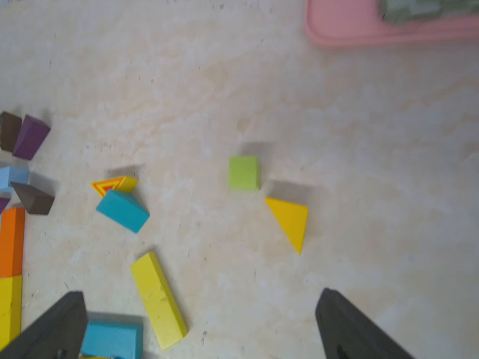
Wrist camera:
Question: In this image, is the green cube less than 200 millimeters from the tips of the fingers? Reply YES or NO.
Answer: YES

